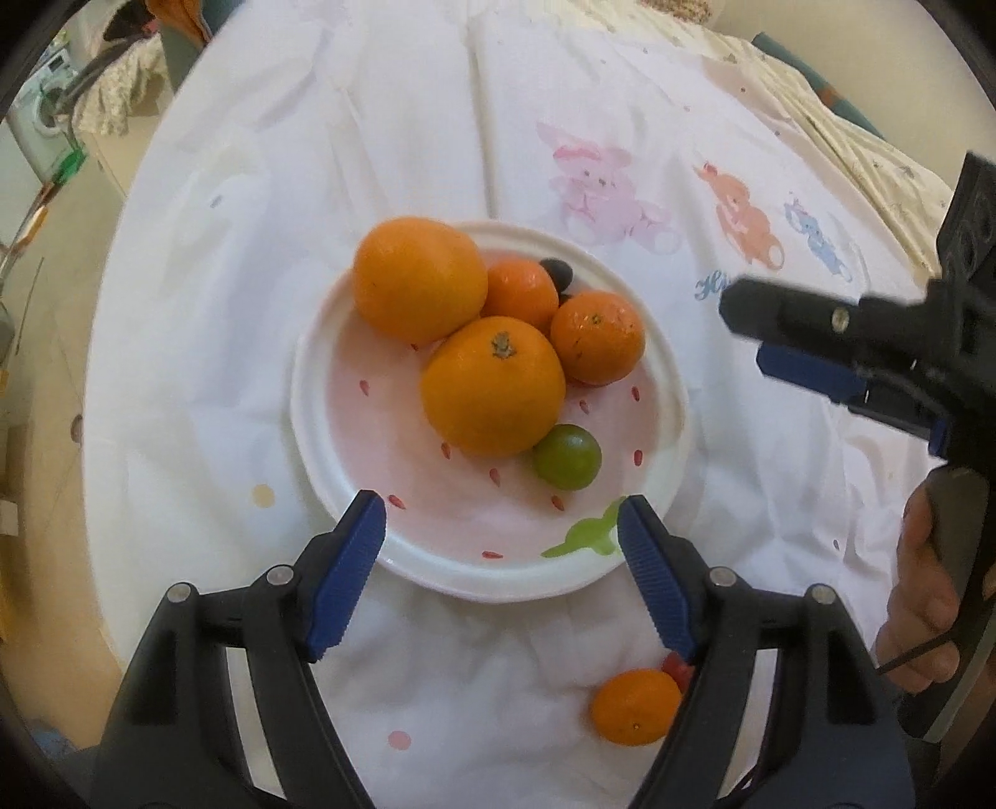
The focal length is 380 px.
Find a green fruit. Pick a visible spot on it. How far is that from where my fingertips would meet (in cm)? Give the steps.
Where the fingertips would meet: at (499, 499), depth: about 13.1 cm
Green fruit: at (567, 458), depth: about 17.1 cm
Ahead = object depth - fingertip depth = 17.1 - 13.1 = 4.0 cm
Right of the fingertips: about 3.1 cm
Down from the fingertips: about -0.8 cm
Total distance = sqrt(ahead^2 + right^2 + down^2) = sqrt(4.0^2 + 3.1^2 + (-0.8)^2) = 5.1 cm
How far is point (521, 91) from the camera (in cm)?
28.6
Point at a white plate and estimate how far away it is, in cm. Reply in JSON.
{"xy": [324, 448], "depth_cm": 14.9}
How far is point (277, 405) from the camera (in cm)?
15.2
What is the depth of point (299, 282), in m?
0.18
